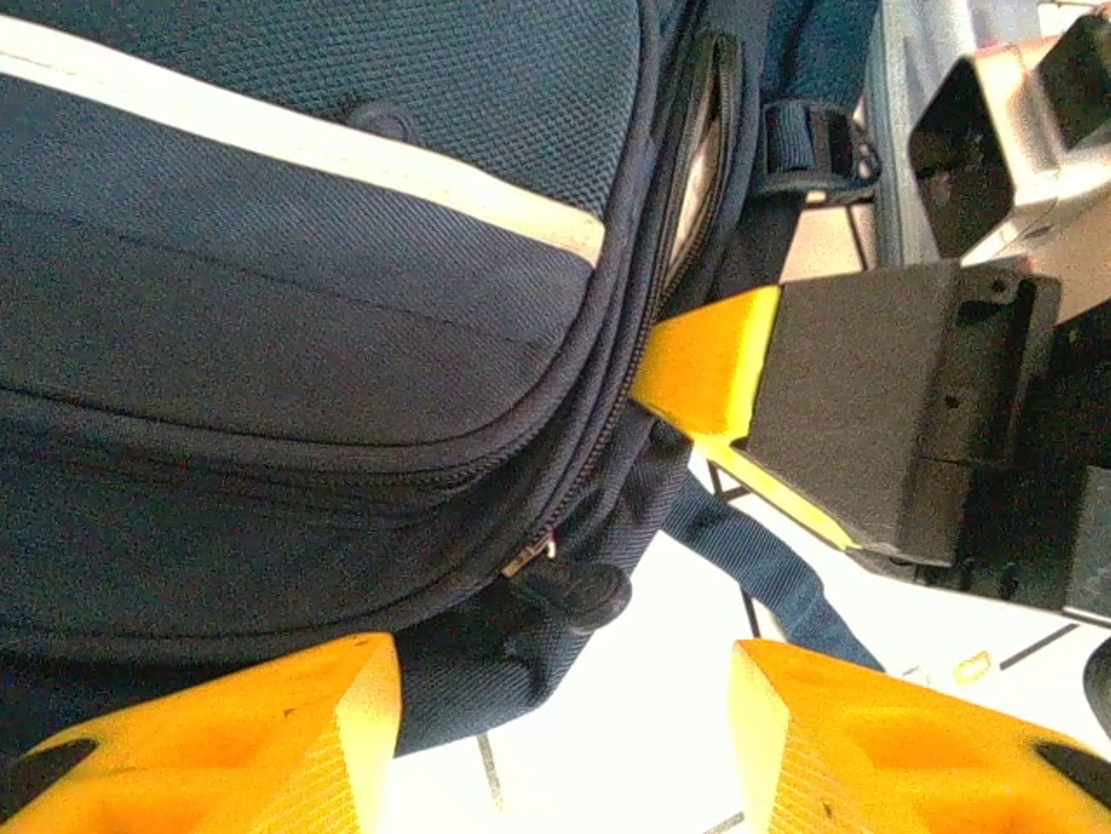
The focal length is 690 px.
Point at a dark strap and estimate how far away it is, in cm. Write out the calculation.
Location: (731, 539)
Edge pixels: (759, 601), (798, 556)
Size in pixels = √((798 − 759)² + (601 − 556)²) = 60 px
True size ≈ 2.0 cm
Distance = focal length × true size / size in pixels = 690 × 2.0 / 60 = 23.0 cm
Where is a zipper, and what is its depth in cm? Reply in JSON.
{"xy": [545, 586], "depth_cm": 13.5}
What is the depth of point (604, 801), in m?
0.204
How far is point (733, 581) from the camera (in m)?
0.234
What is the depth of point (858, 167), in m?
0.186
